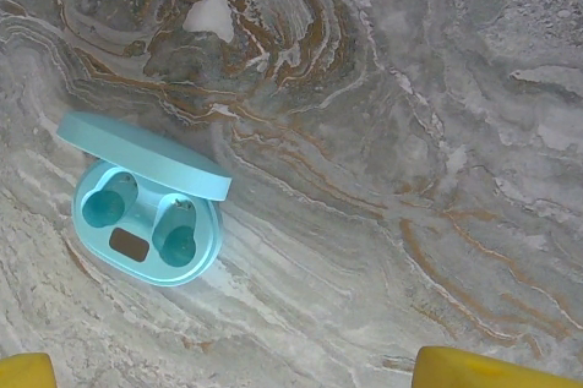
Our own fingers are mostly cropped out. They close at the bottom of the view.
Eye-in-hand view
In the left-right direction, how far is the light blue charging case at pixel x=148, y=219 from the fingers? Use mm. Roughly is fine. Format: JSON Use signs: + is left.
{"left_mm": 30}
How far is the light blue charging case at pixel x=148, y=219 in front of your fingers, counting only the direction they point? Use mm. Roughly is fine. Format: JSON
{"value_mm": 83}
